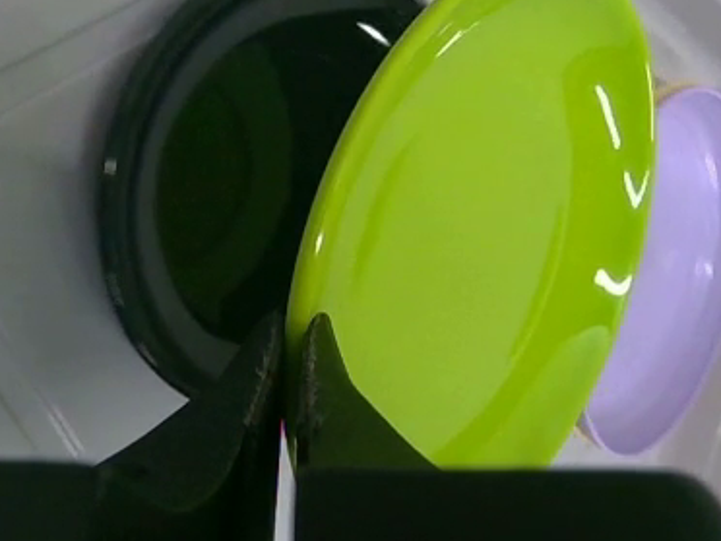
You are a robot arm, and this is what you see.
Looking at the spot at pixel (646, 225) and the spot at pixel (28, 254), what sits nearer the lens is the spot at pixel (28, 254).
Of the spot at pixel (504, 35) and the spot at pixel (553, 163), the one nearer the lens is the spot at pixel (504, 35).
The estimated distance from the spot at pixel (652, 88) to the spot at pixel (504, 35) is 0.061 m.
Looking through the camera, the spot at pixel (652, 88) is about 0.212 m away.
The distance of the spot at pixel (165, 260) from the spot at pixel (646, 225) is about 0.142 m.
